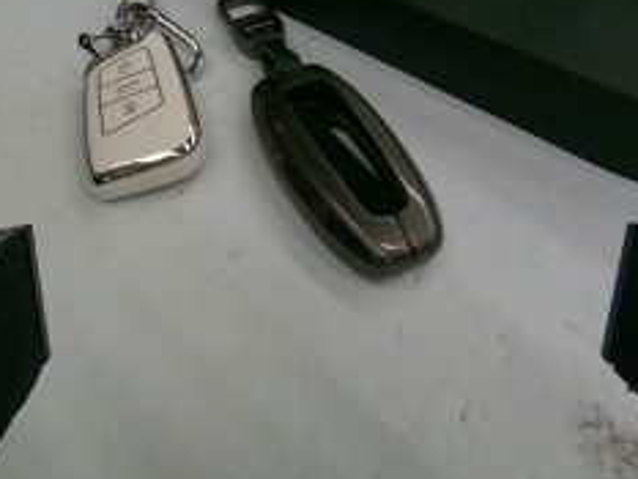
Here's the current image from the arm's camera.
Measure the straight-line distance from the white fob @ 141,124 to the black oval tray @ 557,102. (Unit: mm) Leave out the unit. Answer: 139
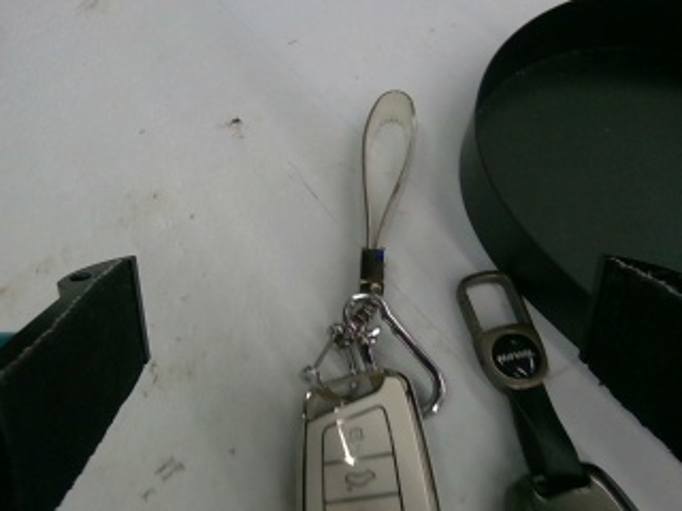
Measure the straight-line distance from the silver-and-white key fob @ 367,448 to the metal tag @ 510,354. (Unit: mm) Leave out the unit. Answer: 57
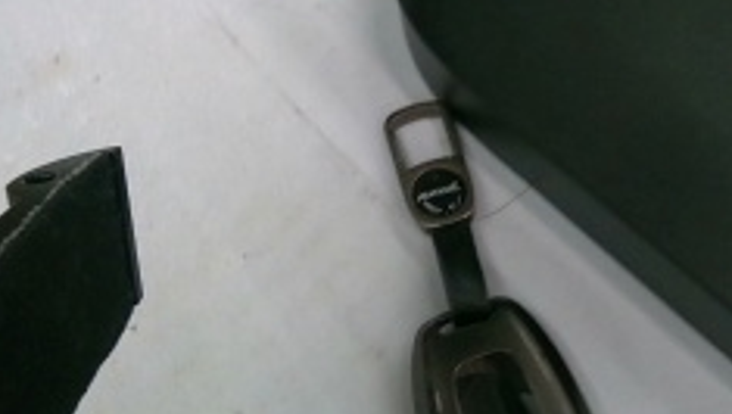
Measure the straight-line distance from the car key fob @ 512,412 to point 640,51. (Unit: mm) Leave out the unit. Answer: 118
